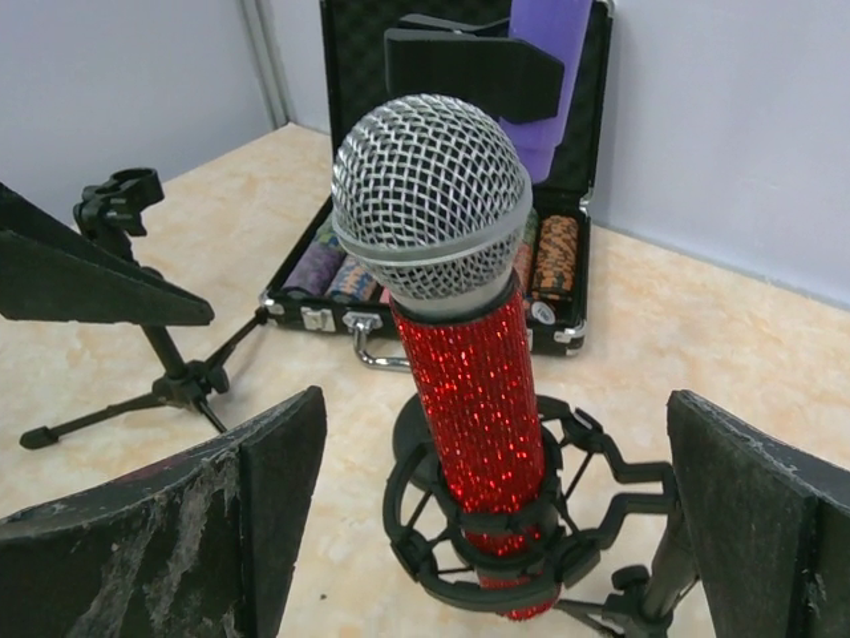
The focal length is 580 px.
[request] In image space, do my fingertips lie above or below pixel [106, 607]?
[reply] Above.
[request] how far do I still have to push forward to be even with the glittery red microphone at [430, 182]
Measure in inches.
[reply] About 1.1 inches.
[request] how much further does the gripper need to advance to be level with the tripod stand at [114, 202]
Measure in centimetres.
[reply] About 19.5 centimetres.
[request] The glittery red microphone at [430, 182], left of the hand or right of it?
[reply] Left.
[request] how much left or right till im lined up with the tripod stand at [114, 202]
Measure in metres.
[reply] 0.233 metres left.
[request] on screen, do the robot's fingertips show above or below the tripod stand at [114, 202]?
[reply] Below.
